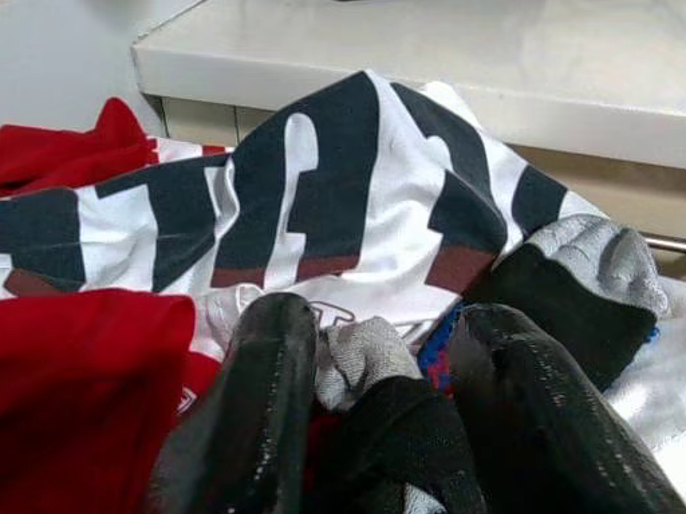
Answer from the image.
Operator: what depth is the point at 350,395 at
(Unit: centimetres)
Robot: 16.3cm
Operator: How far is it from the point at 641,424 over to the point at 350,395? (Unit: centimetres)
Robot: 9.6cm
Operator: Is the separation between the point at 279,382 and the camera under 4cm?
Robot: No
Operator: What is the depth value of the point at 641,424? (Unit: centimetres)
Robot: 17.5cm
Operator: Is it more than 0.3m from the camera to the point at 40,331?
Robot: No
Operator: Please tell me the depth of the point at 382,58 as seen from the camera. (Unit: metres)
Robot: 0.395m
